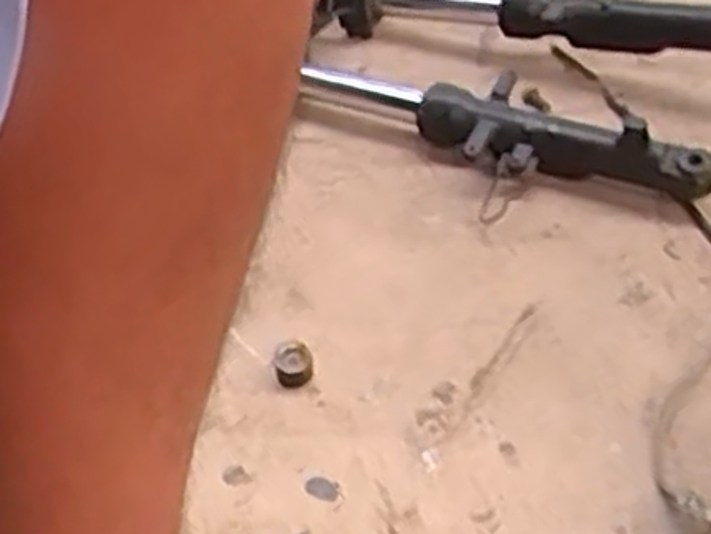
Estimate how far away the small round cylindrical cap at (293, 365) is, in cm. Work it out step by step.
Edges: (293, 341), (293, 389)
Actual size ≈ 3.0 cm
Size in the image = 389 - 341 = 48 px
Focal length ≈ 1100 px
Distance from the camera = focal length × actual size / size in the image = 1100 × 3.0 / 48 = 68.8 cm
